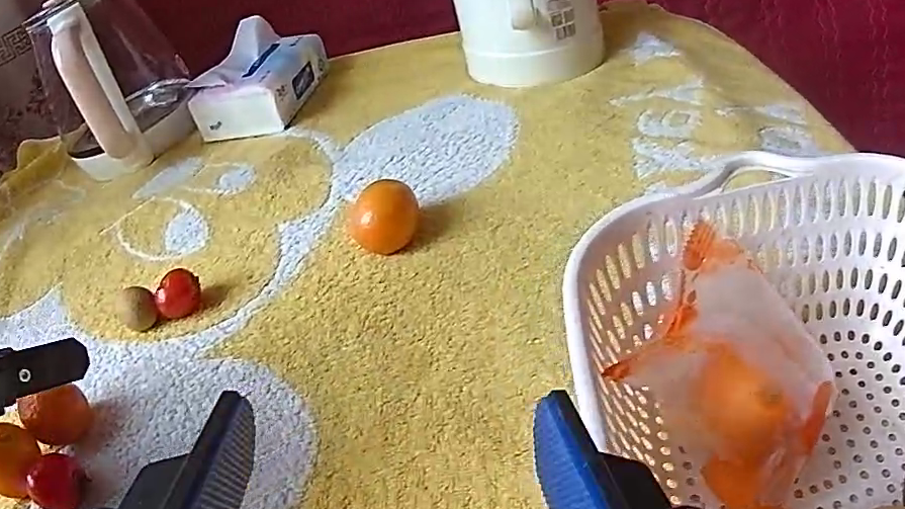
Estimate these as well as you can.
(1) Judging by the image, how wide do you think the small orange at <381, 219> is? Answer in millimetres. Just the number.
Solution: 42
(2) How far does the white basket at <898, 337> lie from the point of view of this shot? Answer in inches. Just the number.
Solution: 7.3
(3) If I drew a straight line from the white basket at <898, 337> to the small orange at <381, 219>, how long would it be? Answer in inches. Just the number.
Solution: 10.4
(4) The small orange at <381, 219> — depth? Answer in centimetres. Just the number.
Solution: 34.0
